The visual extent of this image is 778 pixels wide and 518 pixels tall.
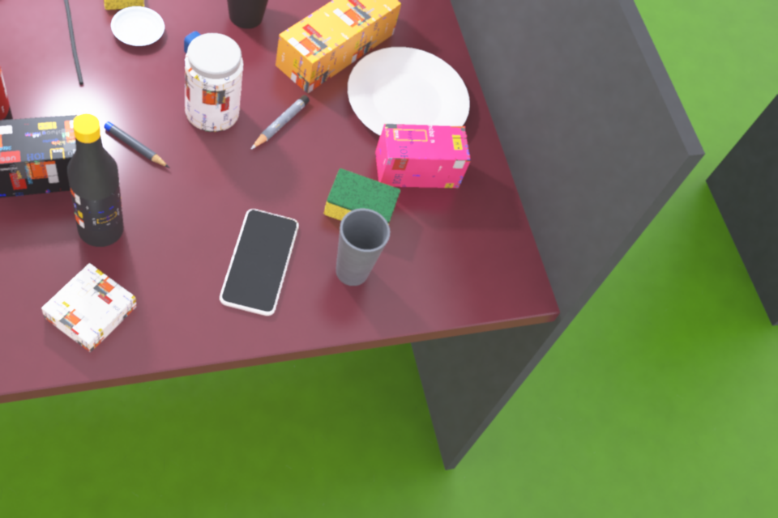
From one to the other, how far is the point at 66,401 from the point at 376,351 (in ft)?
2.094

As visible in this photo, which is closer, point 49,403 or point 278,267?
point 278,267

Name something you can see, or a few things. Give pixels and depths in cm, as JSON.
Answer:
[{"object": "bottle", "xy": [94, 185], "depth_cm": 116.3}, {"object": "marker", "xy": [282, 120], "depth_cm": 142.6}]

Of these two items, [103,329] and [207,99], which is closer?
[103,329]

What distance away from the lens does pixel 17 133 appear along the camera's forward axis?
125.7 cm

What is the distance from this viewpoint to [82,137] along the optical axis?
1.100 m

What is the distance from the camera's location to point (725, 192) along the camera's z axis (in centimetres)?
240.3

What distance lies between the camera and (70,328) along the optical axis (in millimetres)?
1190

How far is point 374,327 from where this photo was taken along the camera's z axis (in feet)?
4.267

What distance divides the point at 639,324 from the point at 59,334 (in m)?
1.423

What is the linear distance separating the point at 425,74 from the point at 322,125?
0.199 m

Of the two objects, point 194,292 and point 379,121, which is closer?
point 194,292

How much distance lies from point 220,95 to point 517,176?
0.456 metres

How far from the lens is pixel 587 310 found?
2.222 m

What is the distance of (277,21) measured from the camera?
1.538 meters

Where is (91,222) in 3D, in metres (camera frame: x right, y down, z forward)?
(-0.381, -0.046, 1.232)

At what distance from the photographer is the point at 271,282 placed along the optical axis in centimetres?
129.6

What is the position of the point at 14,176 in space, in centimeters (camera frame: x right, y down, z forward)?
(-48.9, -10.9, 125.9)
